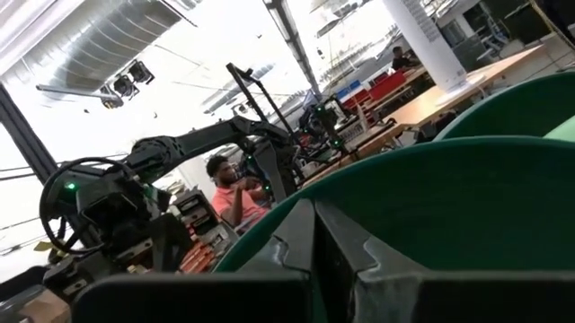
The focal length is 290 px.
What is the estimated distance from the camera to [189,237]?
348 millimetres

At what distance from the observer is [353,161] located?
2.021 metres

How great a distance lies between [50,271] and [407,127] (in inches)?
75.38

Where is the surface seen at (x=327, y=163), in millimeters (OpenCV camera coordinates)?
(294, 11, 2119)

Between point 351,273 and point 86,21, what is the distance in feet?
9.962

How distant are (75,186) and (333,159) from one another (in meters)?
1.858

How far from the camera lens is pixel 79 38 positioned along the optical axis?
2.440 m

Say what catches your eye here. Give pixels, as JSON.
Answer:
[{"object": "dark green plate", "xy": [431, 197]}]

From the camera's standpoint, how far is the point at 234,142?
1.874ft

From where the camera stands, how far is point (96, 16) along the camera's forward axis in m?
2.350

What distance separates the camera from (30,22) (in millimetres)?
2054

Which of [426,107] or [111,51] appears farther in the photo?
[111,51]

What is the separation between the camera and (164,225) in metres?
0.327

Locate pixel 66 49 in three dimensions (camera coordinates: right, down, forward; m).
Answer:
(-1.885, -0.961, 2.467)

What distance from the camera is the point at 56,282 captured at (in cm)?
30.8

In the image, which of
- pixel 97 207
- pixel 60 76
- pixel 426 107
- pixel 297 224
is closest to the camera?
pixel 297 224

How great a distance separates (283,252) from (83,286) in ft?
1.207

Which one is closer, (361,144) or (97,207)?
(97,207)
